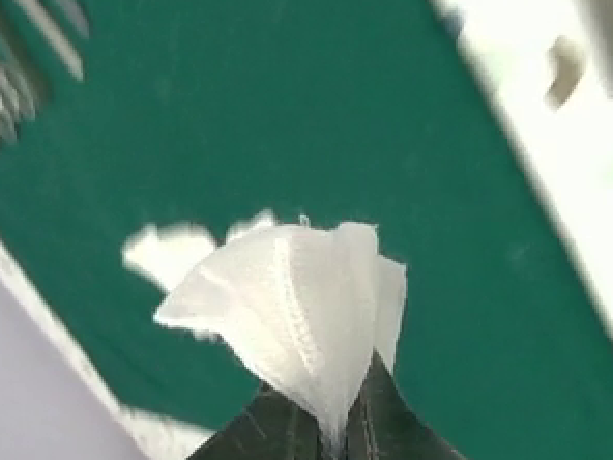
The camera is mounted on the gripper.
Which one is closer up, the point at (243, 289) or the point at (355, 56)?

the point at (243, 289)

Which one is closer up, the point at (264, 170) or the point at (460, 121)?

the point at (460, 121)

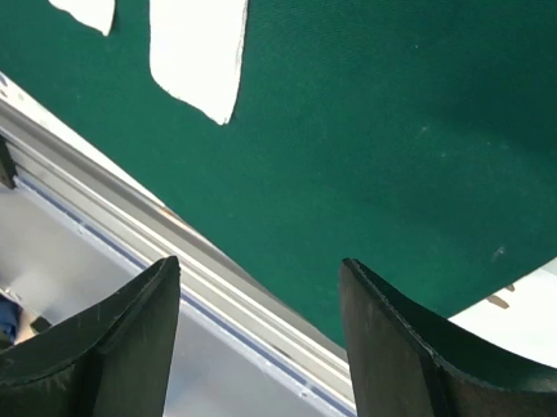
Which one is closer up, the point at (404, 119) or the point at (34, 263)?

the point at (404, 119)

Which one is closer up, the point at (419, 45) or the point at (101, 407)?

the point at (101, 407)

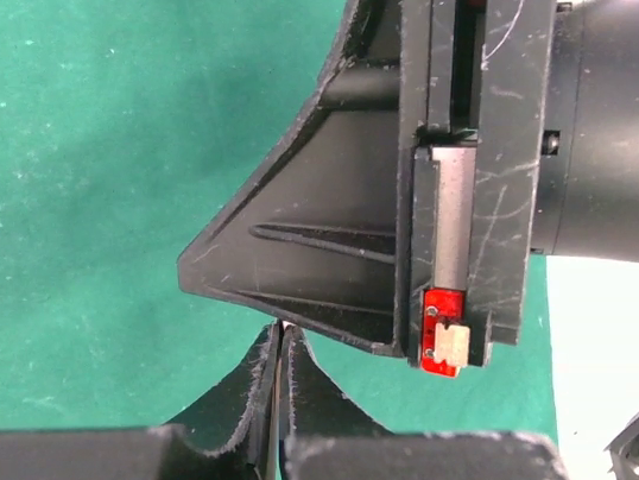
Which one is closer up, the point at (442, 24) or the point at (557, 404)?

the point at (442, 24)

Which one is closer up, the point at (261, 24) or the point at (412, 477)?

the point at (412, 477)

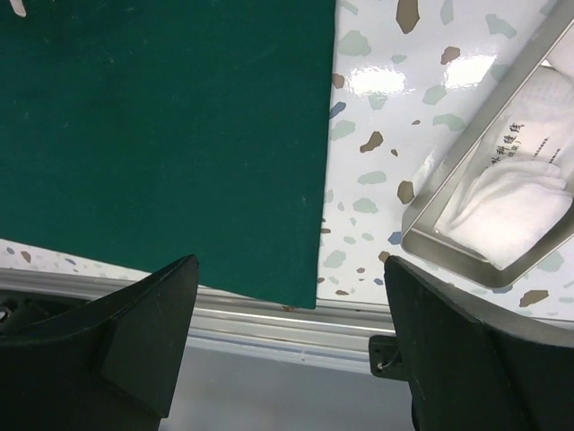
Which one is closer up, the point at (487, 15) or the point at (365, 303)?

the point at (487, 15)

Which one is closer up, the point at (355, 277) or the point at (550, 167)?

the point at (550, 167)

